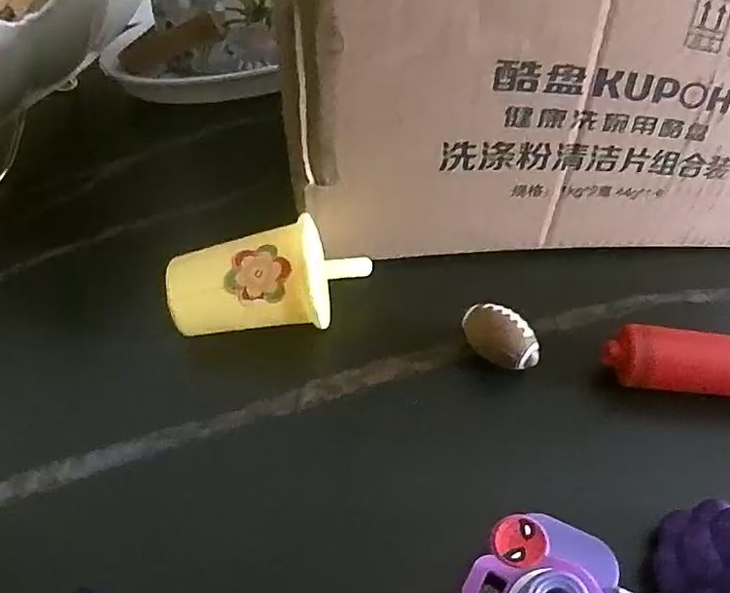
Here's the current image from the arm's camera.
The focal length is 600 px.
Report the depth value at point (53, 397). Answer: 8.3 inches or so.
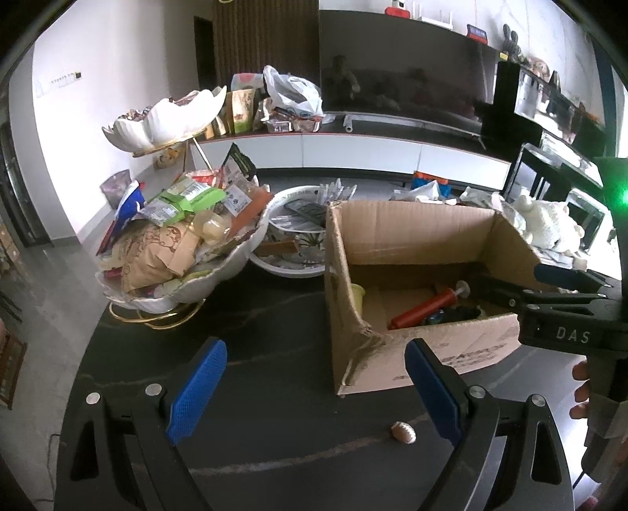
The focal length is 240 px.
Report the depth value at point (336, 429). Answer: 8.8 inches or so.
